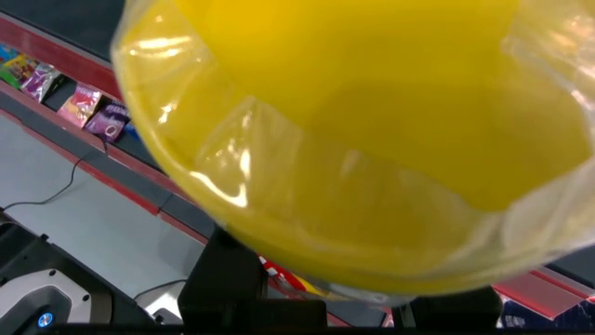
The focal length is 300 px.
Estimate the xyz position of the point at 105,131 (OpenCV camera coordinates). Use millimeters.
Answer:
(-517, -98, 821)

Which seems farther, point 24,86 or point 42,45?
point 24,86

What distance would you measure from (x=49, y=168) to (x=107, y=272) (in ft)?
1.906

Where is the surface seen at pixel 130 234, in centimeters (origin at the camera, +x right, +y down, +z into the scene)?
(-64.8, 25.5, 118.5)

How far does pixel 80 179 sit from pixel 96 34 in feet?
3.819

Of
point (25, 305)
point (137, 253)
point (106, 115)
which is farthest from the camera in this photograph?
point (137, 253)

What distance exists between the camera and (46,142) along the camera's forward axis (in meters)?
1.387

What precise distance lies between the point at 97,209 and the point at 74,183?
18.4cm

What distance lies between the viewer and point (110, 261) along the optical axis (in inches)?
45.60

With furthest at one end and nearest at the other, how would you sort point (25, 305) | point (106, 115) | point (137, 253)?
1. point (137, 253)
2. point (106, 115)
3. point (25, 305)

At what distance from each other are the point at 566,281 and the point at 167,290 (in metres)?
1.143

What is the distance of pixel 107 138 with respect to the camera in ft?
2.674

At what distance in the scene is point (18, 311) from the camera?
1.128ft

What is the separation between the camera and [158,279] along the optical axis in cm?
111.2

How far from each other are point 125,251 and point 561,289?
128.3 cm

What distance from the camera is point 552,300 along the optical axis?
0.787 ft

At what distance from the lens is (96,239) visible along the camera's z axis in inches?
47.13

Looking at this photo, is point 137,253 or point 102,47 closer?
point 102,47

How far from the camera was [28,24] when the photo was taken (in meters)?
0.412

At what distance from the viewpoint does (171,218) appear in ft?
3.756

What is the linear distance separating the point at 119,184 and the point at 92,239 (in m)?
0.236

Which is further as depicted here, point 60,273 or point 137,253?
point 137,253

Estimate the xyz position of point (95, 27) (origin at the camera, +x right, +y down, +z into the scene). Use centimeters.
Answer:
(-26.8, -18.6, 40.3)
